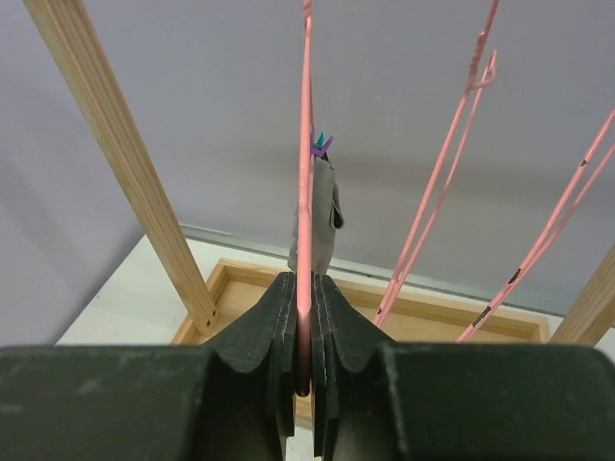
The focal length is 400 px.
- How far from the camera would you say the point at (74, 208) is? A rough figure will do.
- 722 mm
- What's the distance from my viewpoint to the point at (240, 181)? A rough figure will do.
- 753 mm
- closer to camera: the point at (365, 5) or the point at (17, 390)?
- the point at (17, 390)
- The point at (365, 5) from the point at (74, 208), distance? A rough figure will do.
- 609 mm
- Which object has the greater depth, the point at (360, 79) or the point at (123, 62)?
- the point at (123, 62)
- Tell me the distance between the camera and the point at (593, 60). A rough figure will do.
- 426 mm
